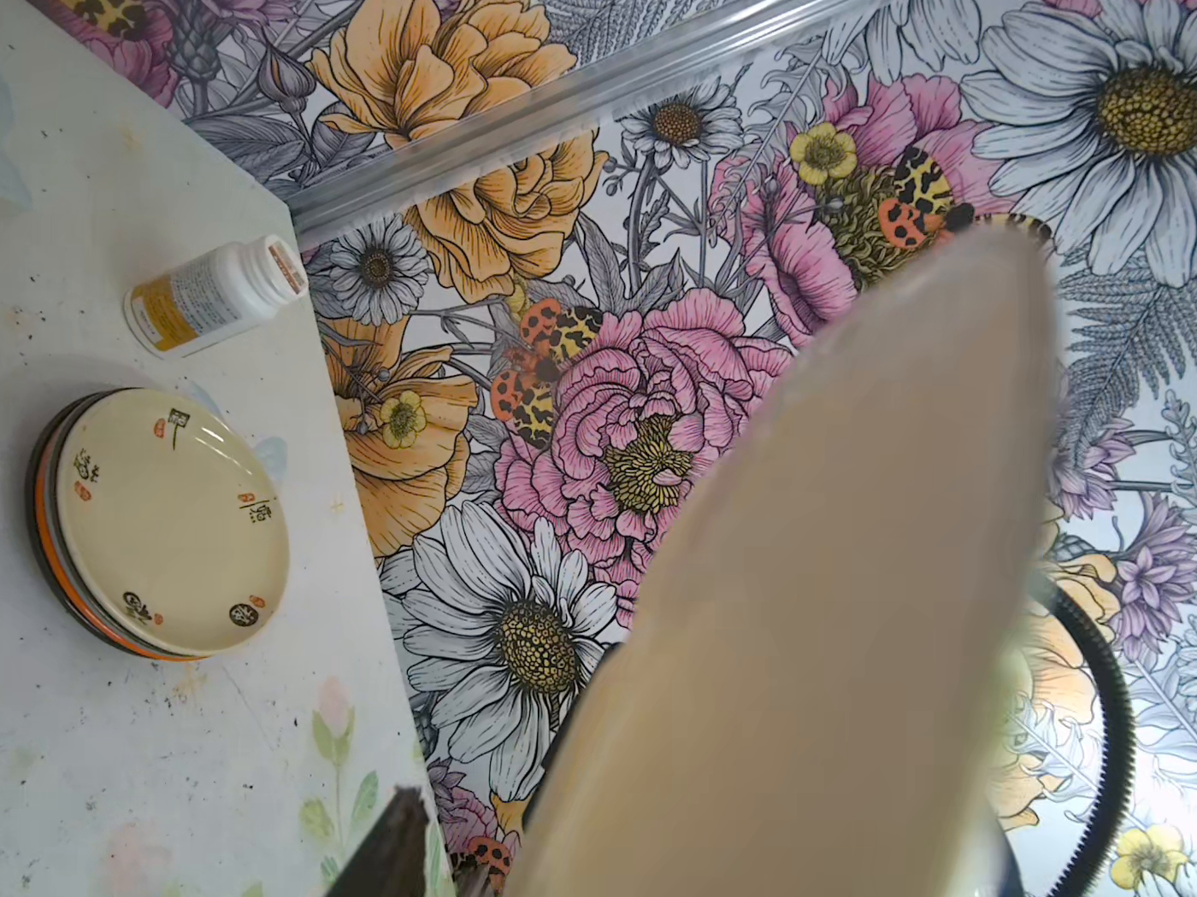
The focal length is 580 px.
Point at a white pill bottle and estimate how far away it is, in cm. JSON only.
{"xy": [211, 298], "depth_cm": 36.7}
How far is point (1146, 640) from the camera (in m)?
0.546
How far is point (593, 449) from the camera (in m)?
0.634
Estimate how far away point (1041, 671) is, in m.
0.562
